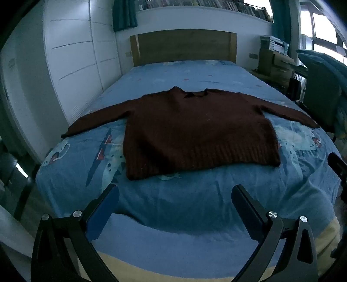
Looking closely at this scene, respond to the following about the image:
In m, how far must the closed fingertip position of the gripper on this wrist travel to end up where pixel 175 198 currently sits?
0.128

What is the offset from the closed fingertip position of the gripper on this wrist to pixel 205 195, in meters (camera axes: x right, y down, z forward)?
(0.061, 0.061, 0.109)

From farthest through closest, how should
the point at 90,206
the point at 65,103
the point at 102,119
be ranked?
1. the point at 65,103
2. the point at 102,119
3. the point at 90,206

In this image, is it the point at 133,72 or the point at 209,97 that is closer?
the point at 209,97

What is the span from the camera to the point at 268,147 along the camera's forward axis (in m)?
0.290

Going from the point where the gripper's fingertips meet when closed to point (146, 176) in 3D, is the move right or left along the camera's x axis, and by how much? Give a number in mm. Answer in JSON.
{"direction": "left", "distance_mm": 60}

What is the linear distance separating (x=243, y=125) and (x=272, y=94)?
23.24 inches

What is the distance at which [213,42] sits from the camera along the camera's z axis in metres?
1.392

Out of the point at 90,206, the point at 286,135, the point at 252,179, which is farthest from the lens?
the point at 286,135

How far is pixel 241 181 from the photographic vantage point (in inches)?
9.96

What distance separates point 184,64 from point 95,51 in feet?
3.499

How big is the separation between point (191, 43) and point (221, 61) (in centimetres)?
49.5

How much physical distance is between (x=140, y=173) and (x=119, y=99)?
53.0 centimetres

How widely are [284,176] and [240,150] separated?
5.63 inches

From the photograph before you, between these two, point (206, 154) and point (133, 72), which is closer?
point (206, 154)

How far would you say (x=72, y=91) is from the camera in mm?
830

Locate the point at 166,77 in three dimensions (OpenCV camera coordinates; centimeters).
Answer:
(-6.0, -50.2, 88.5)

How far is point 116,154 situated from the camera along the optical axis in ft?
1.103

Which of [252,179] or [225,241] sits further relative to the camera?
[252,179]

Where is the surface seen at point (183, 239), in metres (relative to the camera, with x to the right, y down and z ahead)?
(0.016, 0.166, 0.194)

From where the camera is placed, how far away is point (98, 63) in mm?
1144

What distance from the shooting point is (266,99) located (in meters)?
0.570

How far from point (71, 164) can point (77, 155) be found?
0.040 m

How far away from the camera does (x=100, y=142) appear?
15.03 inches

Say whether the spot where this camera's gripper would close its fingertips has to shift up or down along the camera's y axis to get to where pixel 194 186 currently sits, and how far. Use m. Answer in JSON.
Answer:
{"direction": "down", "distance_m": 0.046}

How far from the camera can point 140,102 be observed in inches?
20.48

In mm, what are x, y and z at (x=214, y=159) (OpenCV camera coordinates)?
(90, 30, 288)
